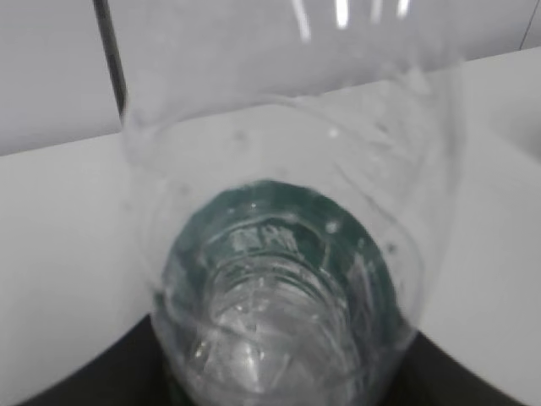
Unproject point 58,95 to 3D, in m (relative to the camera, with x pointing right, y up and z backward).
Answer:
(-0.140, 0.062, -0.277)

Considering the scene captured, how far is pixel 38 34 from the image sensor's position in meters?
0.251

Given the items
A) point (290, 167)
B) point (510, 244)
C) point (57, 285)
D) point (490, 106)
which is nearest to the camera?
point (57, 285)

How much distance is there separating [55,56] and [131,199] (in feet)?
0.343

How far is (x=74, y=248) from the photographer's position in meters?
0.215

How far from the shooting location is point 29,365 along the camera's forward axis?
16.7 centimetres

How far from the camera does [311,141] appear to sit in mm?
299

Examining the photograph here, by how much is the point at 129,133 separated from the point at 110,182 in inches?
2.18

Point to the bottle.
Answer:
(279, 255)

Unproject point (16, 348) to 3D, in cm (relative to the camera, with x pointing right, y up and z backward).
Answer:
(-10.4, -6.5, -17.2)

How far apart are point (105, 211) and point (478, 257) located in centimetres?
20.2

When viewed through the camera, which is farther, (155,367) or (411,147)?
(411,147)

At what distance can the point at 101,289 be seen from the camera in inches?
7.70

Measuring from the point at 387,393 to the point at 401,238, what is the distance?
0.482 ft

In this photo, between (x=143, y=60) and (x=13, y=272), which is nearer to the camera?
(x=13, y=272)

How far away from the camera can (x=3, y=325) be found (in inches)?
7.10

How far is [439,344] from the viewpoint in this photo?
6.98 inches

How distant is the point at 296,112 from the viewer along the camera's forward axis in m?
0.331
